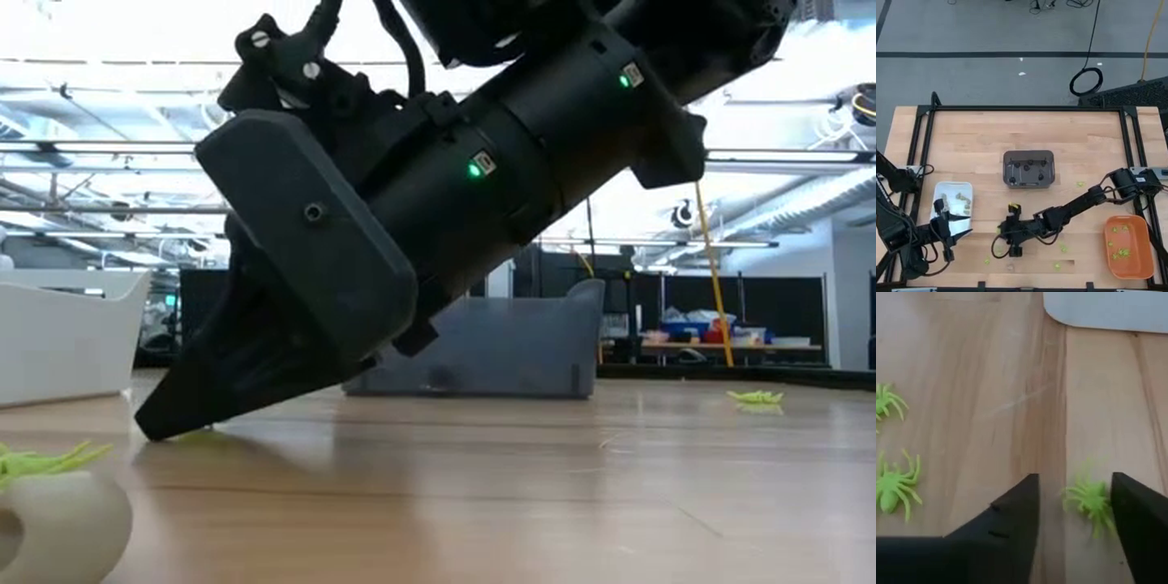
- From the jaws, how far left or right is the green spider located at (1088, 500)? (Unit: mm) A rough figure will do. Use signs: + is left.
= -6
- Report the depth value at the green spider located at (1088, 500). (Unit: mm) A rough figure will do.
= 107
